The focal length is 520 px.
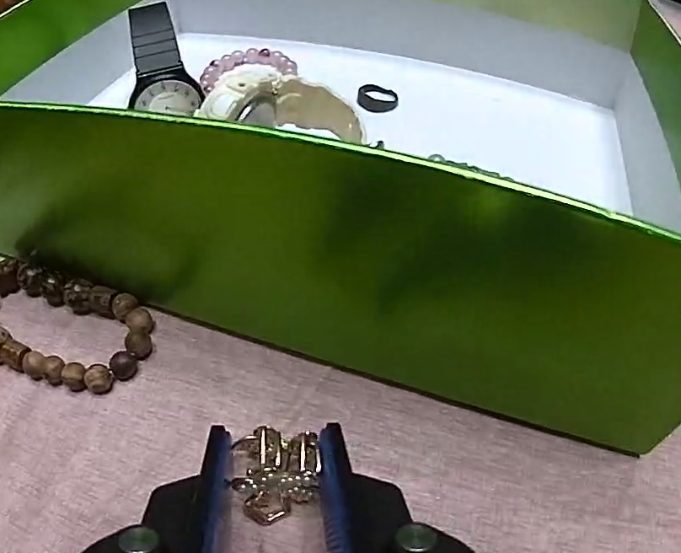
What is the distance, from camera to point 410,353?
12.7 centimetres

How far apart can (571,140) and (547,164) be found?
30 millimetres

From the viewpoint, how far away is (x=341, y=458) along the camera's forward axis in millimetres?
105

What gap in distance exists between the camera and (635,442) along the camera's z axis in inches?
4.79

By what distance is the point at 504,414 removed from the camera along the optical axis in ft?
0.437

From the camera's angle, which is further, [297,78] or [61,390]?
[297,78]

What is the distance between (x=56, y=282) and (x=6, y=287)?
0.084 feet

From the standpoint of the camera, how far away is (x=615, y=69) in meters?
0.234

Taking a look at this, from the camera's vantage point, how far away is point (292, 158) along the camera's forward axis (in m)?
0.094

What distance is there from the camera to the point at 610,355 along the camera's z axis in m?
0.102

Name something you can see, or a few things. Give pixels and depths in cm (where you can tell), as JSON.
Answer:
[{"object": "black watch", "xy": [156, 57], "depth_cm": 19.0}, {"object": "small gold clasp ornament", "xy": [278, 475], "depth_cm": 11.3}, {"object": "black ring", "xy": [379, 97]}, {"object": "pink bead bracelet", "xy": [253, 58]}]

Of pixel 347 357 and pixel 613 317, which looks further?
pixel 347 357

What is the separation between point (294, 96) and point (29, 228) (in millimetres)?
108

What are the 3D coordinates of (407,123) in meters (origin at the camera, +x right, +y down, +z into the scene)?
(0.031, -0.070, 0.229)

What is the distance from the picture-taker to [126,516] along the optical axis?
0.372 ft

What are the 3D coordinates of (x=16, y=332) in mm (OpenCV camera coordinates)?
(-109, 18, 150)

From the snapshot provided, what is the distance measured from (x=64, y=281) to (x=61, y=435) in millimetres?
55

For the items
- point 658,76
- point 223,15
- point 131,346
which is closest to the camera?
point 131,346
